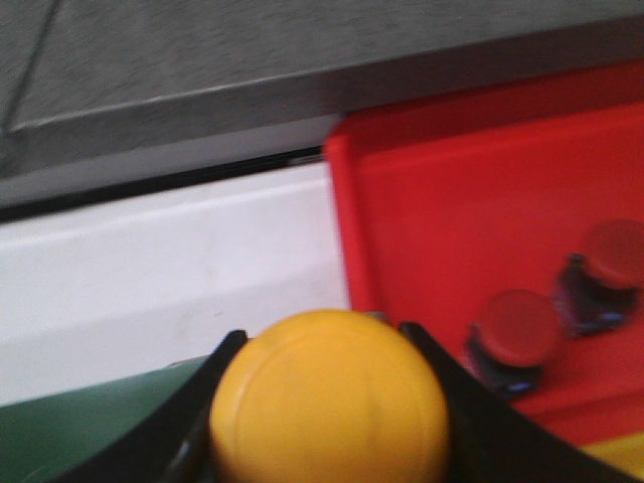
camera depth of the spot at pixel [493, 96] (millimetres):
366
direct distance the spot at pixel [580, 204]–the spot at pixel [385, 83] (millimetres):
162
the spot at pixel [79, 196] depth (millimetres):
411
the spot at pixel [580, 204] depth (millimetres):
352
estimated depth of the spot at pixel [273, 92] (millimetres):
331
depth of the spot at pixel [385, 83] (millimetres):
335
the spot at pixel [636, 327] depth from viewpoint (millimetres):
299
